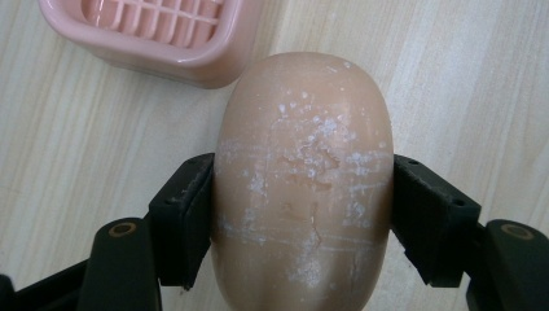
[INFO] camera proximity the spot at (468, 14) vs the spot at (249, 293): The spot at (249, 293).
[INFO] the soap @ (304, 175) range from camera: 0.072 m.
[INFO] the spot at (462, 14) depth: 0.140 m.
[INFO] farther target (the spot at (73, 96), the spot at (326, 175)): The spot at (73, 96).
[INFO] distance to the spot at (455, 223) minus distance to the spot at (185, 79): -0.067 m.
